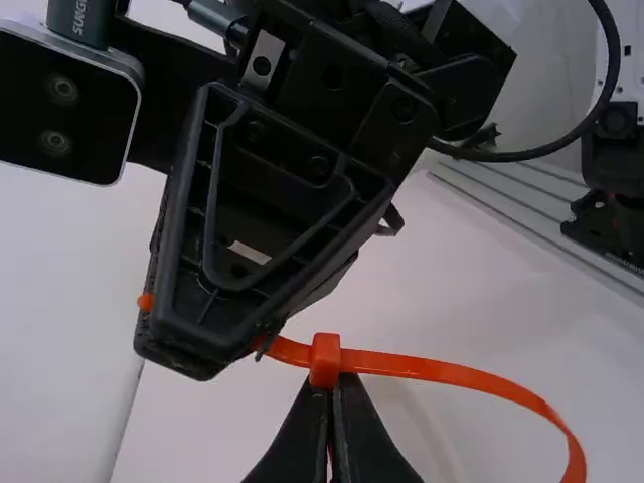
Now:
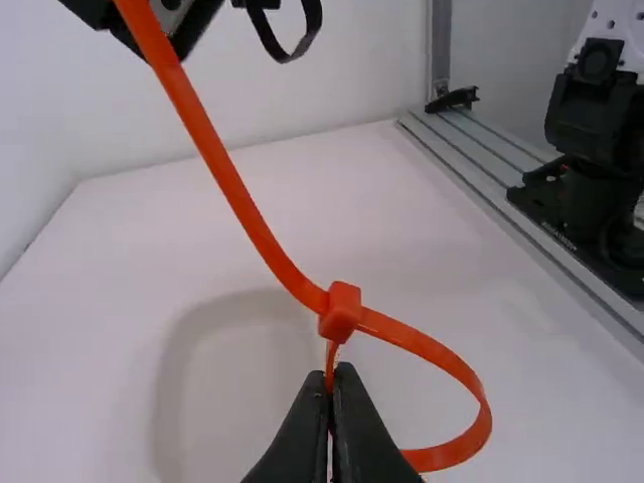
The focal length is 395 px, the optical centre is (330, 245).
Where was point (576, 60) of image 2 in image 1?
[596, 121]
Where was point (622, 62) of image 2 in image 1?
[640, 118]
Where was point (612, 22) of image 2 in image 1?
[619, 88]
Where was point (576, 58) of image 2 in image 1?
[596, 119]
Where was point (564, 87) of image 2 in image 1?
[591, 142]
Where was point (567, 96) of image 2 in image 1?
[597, 149]
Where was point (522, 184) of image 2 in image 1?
[573, 217]
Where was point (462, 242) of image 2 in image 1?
[532, 285]
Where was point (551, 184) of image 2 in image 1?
[602, 211]
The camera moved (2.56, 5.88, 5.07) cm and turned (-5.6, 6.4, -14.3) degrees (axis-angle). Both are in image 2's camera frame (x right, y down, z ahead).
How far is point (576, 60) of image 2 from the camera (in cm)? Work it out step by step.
Match in image 1: (596, 121)
Lens distortion: small
Without the rotation = (596, 121) rotated by (5.6, -6.4, 14.3) degrees = (568, 150)
Parallax in y = 150 - 60 = 90 px
Pixels from centre = 150 - 245 = -95 px
Depth = (focal length * move down - pixels from centre * move ahead) / parallax = (395 * 5.88 - (-95) * 5.07) / 90 = (2322.6 - (-481.65)) / 90 = 2804.25 / 90 = 31.2 cm
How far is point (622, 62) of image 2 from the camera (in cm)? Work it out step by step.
Match in image 1: (640, 118)
Lens distortion: small
Without the rotation = (640, 118) rotated by (5.6, -6.4, 14.3) degrees = (606, 159)
Parallax in y = 159 - 62 = 97 px
Pixels from centre = 159 - 245 = -86 px
Depth = (focal length * move down - pixels from centre * move ahead) / parallax = (395 * 5.88 - (-86) * 5.07) / 97 = (2322.6 - (-436.02)) / 97 = 2758.62 / 97 = 28.4 cm
